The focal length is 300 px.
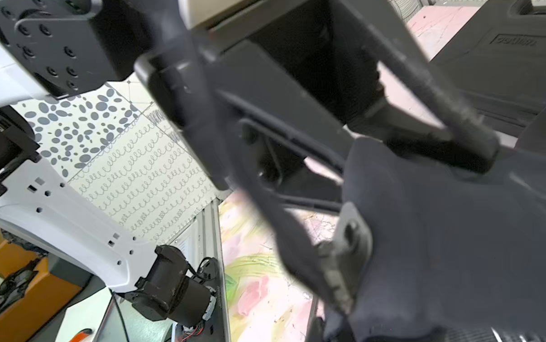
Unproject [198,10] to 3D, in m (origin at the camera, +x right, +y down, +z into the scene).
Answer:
(-0.026, -0.054, 0.114)

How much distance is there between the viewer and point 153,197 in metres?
0.808

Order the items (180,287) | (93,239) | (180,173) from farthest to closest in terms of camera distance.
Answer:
1. (180,173)
2. (180,287)
3. (93,239)

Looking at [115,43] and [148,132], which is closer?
[115,43]

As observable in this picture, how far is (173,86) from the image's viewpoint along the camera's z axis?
11.4cm

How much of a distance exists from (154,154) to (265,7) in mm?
699

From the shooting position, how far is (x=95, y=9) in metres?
0.179

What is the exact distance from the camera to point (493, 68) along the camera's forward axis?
13.59 inches

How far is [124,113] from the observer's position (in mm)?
709

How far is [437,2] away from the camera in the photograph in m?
0.696

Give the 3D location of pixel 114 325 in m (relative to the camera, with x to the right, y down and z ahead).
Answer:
(-0.346, 0.323, 0.774)

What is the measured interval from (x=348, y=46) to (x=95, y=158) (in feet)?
2.438

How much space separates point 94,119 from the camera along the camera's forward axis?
0.703 metres

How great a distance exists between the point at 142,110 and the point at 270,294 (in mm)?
466

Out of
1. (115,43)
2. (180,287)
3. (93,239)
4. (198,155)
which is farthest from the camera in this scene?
(180,287)

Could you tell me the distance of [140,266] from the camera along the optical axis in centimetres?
48.3

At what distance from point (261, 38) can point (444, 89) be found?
64mm

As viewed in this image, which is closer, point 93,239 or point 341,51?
point 341,51

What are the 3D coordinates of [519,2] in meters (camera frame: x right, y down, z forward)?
(0.357, -0.227, 0.378)

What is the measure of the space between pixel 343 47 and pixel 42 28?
0.172 m

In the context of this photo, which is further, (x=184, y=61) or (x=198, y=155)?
(x=198, y=155)

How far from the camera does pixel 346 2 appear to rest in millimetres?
108

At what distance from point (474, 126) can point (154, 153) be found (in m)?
0.751
